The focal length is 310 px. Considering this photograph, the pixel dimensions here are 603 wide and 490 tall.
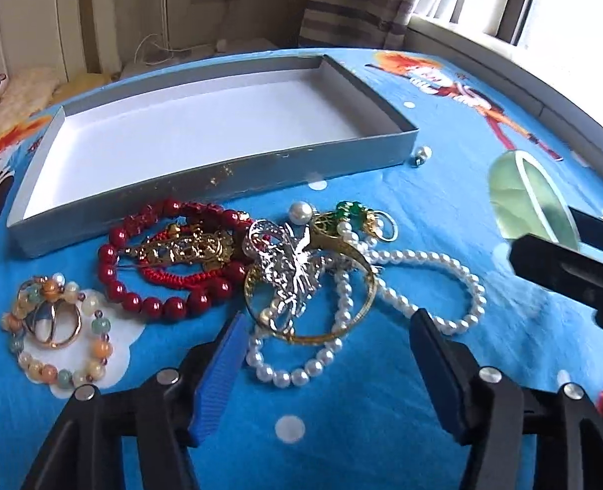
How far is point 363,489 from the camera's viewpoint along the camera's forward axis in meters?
0.095

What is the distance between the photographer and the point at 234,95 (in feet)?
0.893

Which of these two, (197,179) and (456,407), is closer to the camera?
(456,407)

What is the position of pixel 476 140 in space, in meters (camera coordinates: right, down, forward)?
(0.180, -0.109, 0.270)

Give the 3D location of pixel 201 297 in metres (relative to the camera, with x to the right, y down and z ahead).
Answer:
(-0.047, 0.024, 0.136)

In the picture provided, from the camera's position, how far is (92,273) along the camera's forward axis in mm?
146

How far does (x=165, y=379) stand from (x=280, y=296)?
0.238 ft

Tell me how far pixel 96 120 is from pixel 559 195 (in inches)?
15.09

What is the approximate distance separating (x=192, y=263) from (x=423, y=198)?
15.7 cm

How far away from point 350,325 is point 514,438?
0.317 feet

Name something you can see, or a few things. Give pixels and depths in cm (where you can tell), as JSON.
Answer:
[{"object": "silver ornament", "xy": [291, 271], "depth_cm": 14.5}, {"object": "red bead bracelet", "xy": [141, 294]}, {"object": "thin gold bangle", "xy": [330, 333]}, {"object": "pastel bead bracelet", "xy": [58, 336]}, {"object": "shallow grey box", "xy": [210, 177], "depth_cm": 16.4}, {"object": "white pearl necklace", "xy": [429, 301]}]

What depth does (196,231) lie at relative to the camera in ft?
0.537

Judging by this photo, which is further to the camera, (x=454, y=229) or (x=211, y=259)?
(x=454, y=229)

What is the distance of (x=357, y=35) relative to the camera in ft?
2.297

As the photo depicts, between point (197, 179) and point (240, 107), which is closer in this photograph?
point (197, 179)

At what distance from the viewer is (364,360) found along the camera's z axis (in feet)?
0.433

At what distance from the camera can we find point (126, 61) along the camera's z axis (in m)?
0.780

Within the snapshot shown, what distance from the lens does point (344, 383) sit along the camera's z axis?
125mm
